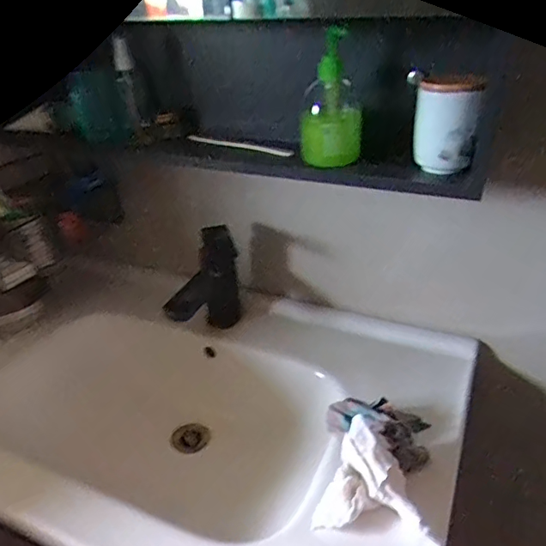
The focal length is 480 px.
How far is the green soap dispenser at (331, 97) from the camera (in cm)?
56.9
